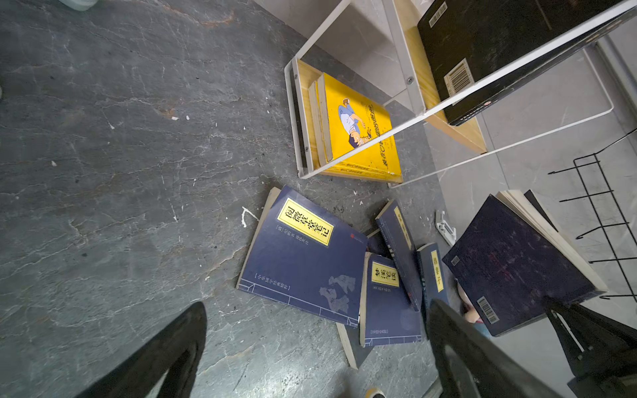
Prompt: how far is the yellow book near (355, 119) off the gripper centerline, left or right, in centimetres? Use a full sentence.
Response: The side offset from the fingertips to the yellow book near (355, 119) works out to 7.4 centimetres right.

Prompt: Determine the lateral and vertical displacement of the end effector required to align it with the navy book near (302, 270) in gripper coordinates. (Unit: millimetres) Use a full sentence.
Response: Aligning the claw with the navy book near (302, 270) in the tool frame takes 19 millimetres left and 140 millimetres down.

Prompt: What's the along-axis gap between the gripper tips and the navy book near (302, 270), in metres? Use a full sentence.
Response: Counting only the direction the gripper points, the navy book near (302, 270) is ahead of the jaw tips by 0.164 metres.

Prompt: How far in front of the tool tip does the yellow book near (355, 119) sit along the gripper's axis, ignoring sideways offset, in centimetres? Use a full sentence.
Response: The approach depth from the fingertips to the yellow book near (355, 119) is about 36.0 centimetres.

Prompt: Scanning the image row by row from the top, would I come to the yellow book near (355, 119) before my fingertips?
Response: Yes.

